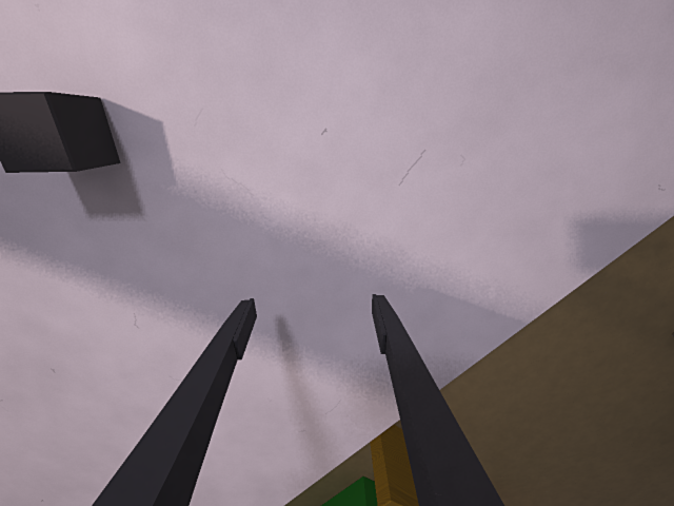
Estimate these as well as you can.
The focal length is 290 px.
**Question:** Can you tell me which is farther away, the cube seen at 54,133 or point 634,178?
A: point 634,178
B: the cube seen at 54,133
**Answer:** A

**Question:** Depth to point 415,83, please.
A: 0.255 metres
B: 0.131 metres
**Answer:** B

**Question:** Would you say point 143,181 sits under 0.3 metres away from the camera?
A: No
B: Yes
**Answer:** B

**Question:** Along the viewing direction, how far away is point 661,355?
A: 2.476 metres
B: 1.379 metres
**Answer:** B

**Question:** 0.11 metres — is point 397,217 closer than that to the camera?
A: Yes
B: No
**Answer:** B

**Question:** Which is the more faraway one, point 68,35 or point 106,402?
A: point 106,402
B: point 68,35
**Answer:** A

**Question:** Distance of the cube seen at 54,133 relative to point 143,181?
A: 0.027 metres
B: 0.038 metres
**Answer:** B

